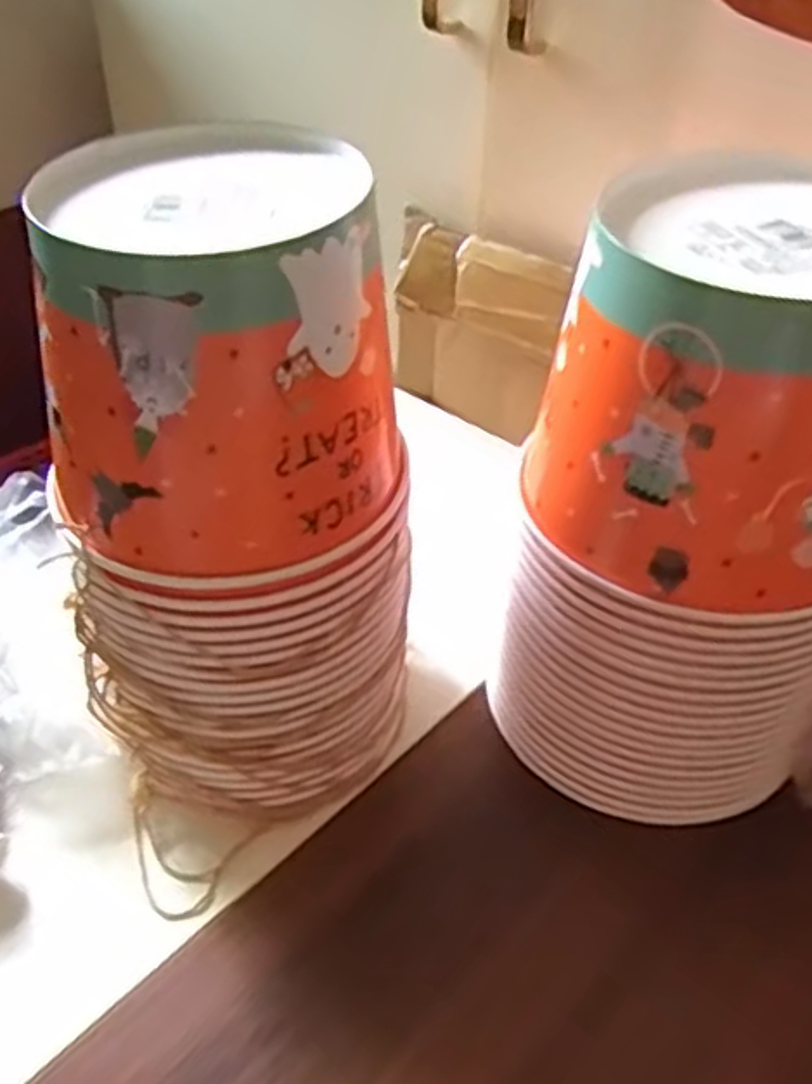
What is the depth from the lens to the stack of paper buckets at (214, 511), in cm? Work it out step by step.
Edge pixels: (192, 124), (263, 814)
Real size parallel to the image plane ~ 32.2 cm
Apparent size = sqrt((263 - 192)**2 + (814 - 124)**2) = 694 px
Focal length ~ 990 px
Depth = focal length * real size / apparent size = 990 * 32.2 / 694 = 45.9 cm
